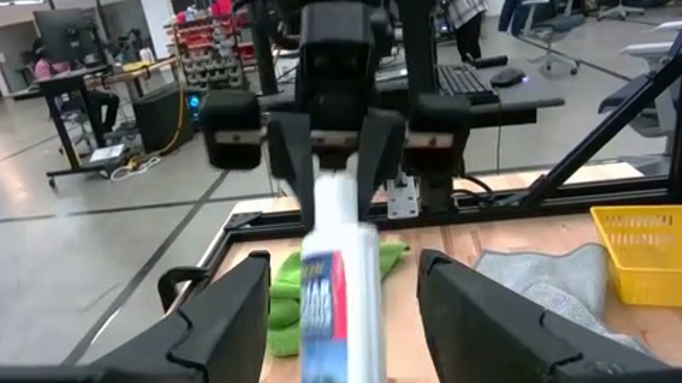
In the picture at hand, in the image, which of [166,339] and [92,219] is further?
[92,219]

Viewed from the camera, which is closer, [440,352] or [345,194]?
[440,352]

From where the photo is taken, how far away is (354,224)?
10.64 inches

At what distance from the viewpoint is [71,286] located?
2.41m

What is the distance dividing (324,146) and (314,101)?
0.108 ft

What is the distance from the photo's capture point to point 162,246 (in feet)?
8.89

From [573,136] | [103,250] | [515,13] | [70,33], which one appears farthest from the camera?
[515,13]

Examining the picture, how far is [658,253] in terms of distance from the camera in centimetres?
62.6

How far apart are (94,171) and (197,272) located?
412.0 centimetres

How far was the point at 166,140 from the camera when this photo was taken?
4.48 m

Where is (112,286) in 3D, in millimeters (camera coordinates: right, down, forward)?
(-1231, 511, 2372)

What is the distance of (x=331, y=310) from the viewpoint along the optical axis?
0.24 meters

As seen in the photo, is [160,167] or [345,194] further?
[160,167]

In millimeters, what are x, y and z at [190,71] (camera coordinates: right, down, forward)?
(-1783, -1422, 5279)

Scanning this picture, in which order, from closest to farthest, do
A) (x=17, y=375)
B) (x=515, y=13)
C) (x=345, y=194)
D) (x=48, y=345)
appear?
1. (x=17, y=375)
2. (x=345, y=194)
3. (x=48, y=345)
4. (x=515, y=13)

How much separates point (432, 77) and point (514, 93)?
621 mm

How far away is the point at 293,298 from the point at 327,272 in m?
0.33

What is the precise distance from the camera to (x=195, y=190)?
11.349 ft

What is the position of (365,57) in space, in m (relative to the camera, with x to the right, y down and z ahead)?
(0.016, -0.088, 0.301)

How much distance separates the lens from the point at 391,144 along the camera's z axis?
30.8 centimetres

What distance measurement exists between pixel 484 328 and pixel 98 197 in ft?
13.41

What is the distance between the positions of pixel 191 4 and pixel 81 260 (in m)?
3.58

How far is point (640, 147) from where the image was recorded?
2.65 metres
